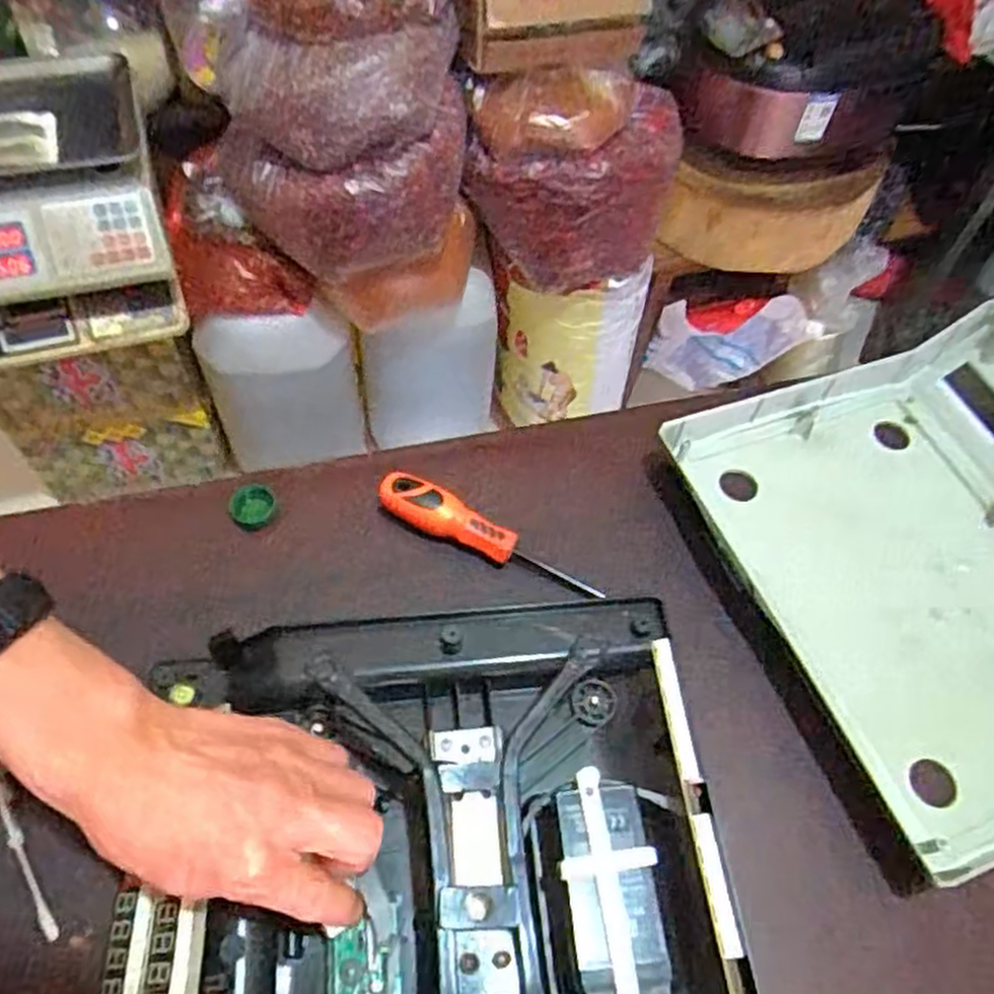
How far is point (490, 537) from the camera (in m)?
0.548
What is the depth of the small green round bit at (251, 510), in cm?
56.5
